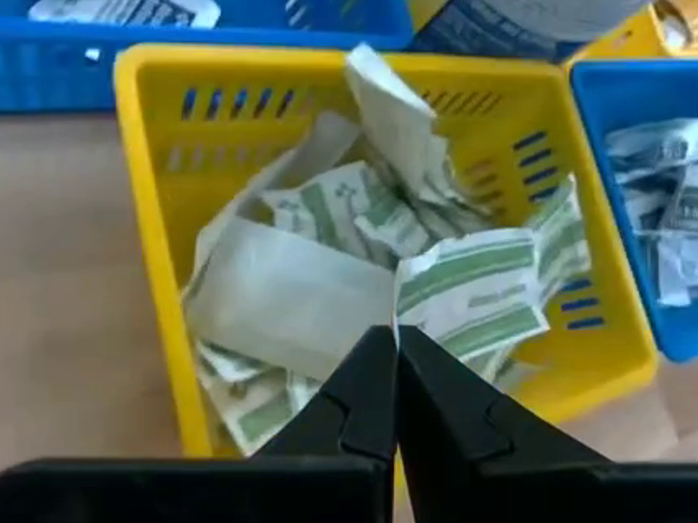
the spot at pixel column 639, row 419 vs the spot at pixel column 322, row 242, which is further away the spot at pixel column 639, row 419
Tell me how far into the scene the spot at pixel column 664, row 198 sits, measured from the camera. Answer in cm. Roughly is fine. 24 cm
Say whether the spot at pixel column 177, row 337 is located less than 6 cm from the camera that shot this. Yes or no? no
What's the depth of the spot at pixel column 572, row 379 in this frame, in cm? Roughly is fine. 17 cm
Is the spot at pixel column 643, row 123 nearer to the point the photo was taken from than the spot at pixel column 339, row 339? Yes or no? no
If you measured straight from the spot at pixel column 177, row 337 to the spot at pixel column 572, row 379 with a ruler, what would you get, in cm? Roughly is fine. 13 cm
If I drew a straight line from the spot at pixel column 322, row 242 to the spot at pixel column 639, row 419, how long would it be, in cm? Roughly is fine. 19 cm
